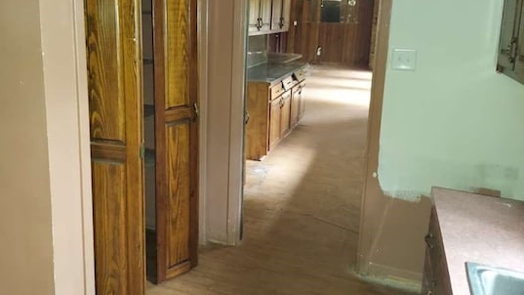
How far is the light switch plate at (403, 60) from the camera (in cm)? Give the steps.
Edges: (391, 59), (416, 59)
Actual size ≈ 13.7 cm
Size in pixels = 416 - 391 = 25 px
Focal length ≈ 420 px
Depth = focal length · actual size / size in pixels = 420 · 13.7 / 25 = 230.2 cm
